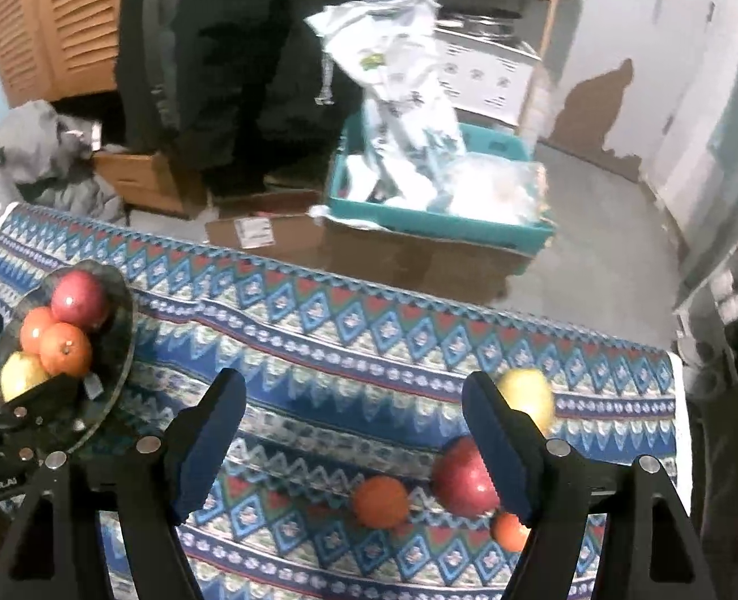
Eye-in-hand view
Estimate how far from the lens the tabletop at (345, 328) is. 33.9 cm.
Estimate how far from the lens the spot at pixel (591, 219) is. 110.0 cm.
Estimate how far from the lens the spot at pixel (603, 75) is. 100.2 cm.
Estimate how far from the lens the spot at pixel (569, 522) is. 5.1 cm.
Estimate how far from the lens the spot at pixel (456, 224) is. 48.1 cm.
Estimate how far from the lens the spot at pixel (103, 134) is. 72.5 cm.
Where along the depth axis is the spot at pixel (226, 483), counting from the camera? 24.7 cm.
Any idea how far the spot at pixel (603, 75) is from the tabletop at (345, 328)? 156.3 cm.
